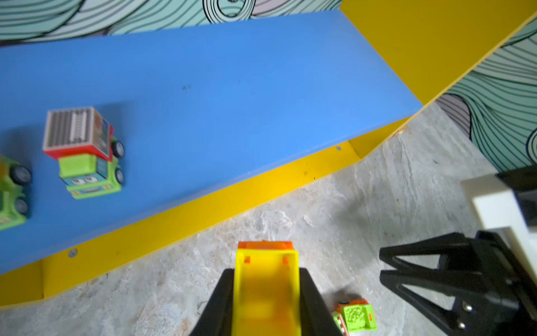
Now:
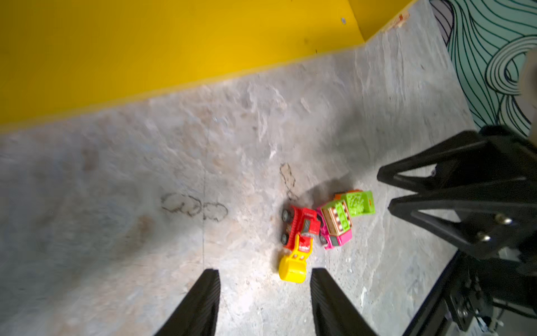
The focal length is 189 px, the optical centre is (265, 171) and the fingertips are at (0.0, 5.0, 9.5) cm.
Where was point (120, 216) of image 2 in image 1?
[172, 319]
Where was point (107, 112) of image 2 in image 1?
[174, 245]
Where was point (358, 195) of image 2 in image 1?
[358, 309]
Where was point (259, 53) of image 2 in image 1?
[269, 189]
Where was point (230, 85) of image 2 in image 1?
[248, 215]
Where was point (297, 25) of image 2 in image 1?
[298, 162]
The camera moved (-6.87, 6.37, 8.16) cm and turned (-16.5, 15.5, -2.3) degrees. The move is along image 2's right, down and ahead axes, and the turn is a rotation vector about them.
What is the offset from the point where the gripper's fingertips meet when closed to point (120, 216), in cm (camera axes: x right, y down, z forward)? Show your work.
In image 1: (172, 319)
Lens distortion: small, but non-square pixels can throw off triangulation
Estimated depth ≈ 15.0 cm
Right of the camera ≈ -11.5 cm
Down from the camera ≈ 3.4 cm
From the fingertips = (right, down, depth) − fingertips = (-11.5, 3.4, 15.0) − (0.0, 5.0, 9.5) = (-11.5, -1.6, 5.5) cm
Between the fingers? no
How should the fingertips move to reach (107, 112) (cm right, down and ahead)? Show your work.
In image 1: (174, 245)
Lens distortion: small, but non-square pixels can throw off triangulation
Estimated depth ≈ 15.4 cm
Right of the camera ≈ -12.9 cm
Down from the camera ≈ -4.5 cm
From the fingertips = (right, down, depth) − fingertips = (-12.9, -4.5, 15.4) − (0.0, 5.0, 9.5) = (-12.9, -9.5, 5.9) cm
Between the fingers? no
